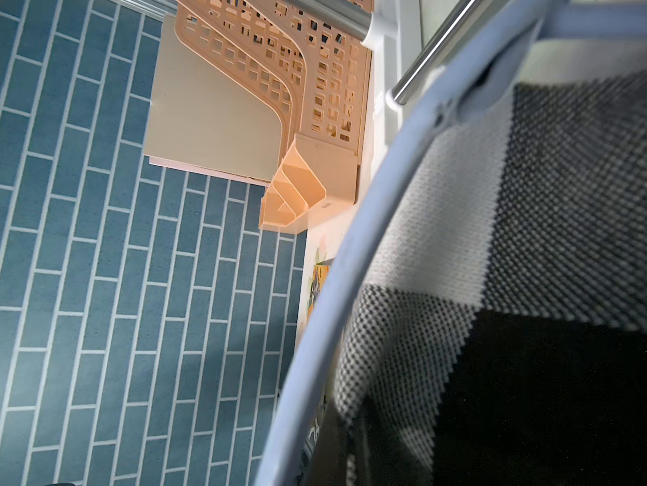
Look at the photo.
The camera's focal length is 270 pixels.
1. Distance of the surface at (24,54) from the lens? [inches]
about 21 inches
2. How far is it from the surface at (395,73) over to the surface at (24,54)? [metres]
about 0.68 metres
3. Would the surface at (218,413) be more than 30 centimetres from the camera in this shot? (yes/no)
yes
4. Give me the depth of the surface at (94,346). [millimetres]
about 529 millimetres
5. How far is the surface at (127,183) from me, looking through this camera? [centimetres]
about 57 centimetres
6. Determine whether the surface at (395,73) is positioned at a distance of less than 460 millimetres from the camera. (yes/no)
yes
